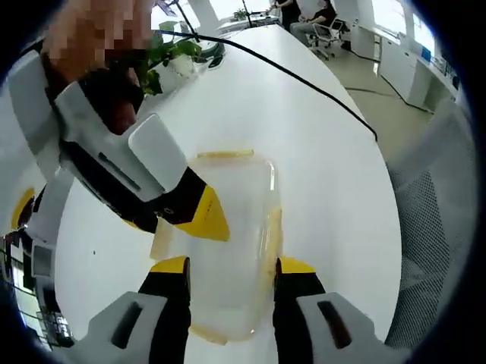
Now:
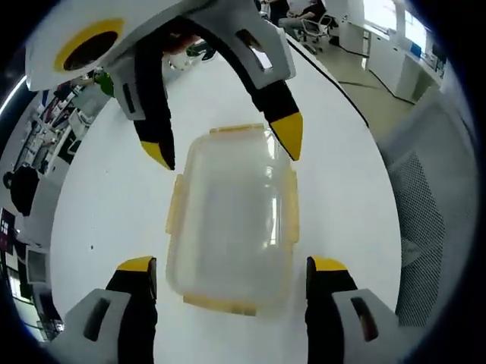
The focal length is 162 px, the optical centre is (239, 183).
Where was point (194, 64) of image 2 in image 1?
[200, 72]
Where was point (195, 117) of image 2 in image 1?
[196, 131]
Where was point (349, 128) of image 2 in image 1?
[356, 144]
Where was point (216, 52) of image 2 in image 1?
[223, 60]
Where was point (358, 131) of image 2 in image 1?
[367, 147]
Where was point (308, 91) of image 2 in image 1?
[314, 102]
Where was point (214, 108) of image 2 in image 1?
[215, 121]
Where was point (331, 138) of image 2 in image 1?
[335, 156]
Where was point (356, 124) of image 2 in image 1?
[364, 139]
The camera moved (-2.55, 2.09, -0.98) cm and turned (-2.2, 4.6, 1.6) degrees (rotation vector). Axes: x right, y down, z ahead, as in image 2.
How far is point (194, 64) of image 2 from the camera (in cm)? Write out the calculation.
In image 1: (200, 72)
Lens distortion: too large to triangulate
Depth ≈ 49.5 cm
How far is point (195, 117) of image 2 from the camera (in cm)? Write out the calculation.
In image 1: (196, 131)
Lens distortion: too large to triangulate
Depth ≈ 31.5 cm
